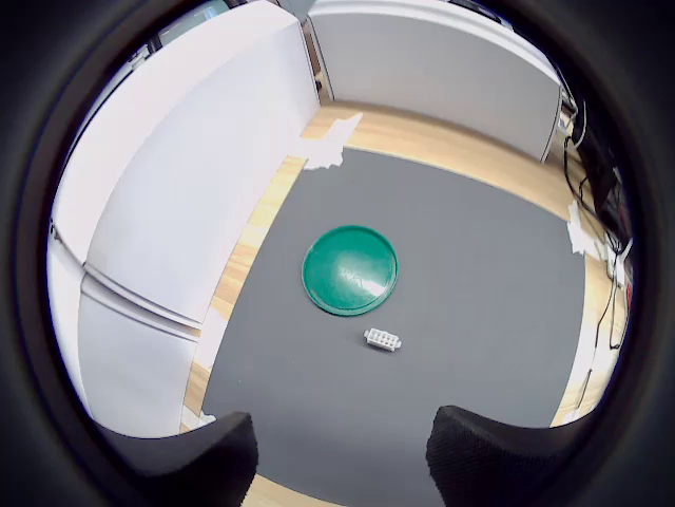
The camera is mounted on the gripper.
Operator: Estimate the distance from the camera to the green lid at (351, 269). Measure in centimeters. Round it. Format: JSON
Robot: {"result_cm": 28}
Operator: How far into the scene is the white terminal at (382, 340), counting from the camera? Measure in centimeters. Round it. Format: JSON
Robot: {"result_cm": 23}
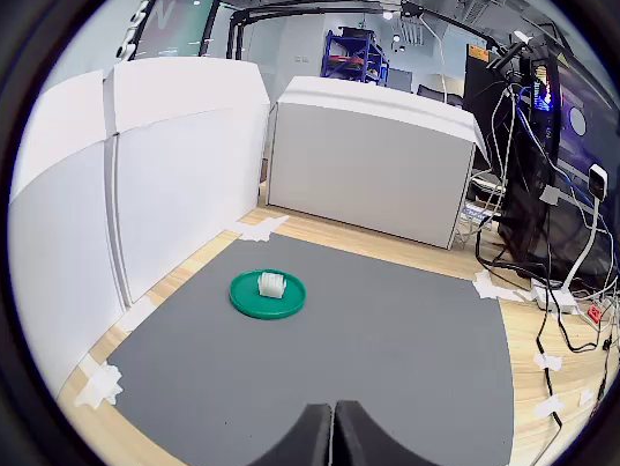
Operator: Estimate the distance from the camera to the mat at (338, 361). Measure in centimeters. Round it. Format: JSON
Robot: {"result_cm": 28}
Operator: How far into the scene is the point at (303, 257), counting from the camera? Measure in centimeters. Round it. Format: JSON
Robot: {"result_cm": 45}
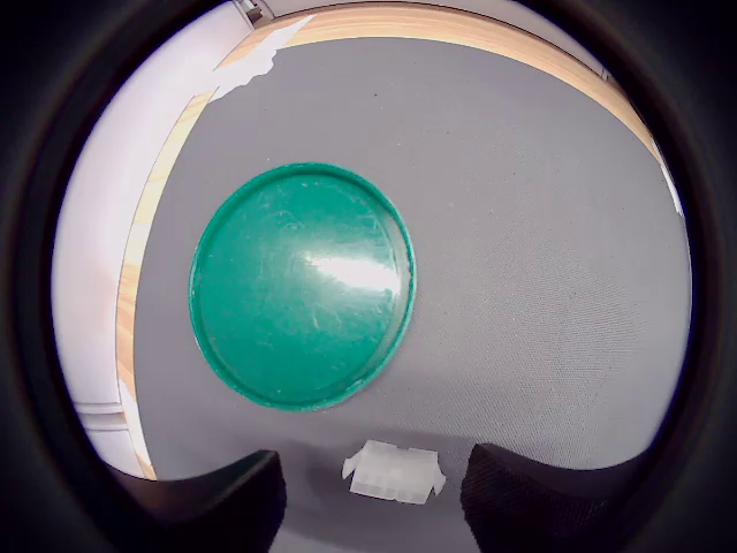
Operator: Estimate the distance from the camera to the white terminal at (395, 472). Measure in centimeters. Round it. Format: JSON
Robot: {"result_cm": 8}
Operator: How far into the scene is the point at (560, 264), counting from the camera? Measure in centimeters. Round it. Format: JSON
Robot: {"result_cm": 9}
